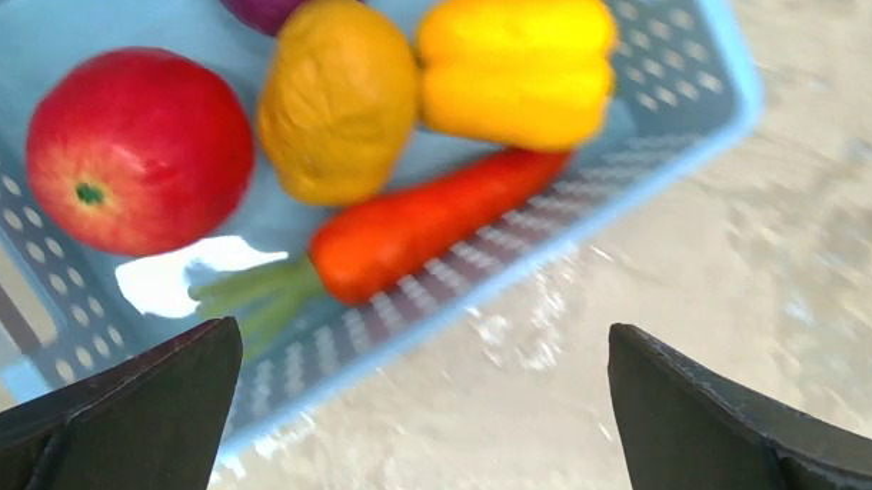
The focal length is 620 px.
State the position of the red plastic apple relative to the fingertips of the gripper as x, y, z values in metres, with the camera axes being x right, y down, z forward.
(-0.099, -0.051, 0.060)

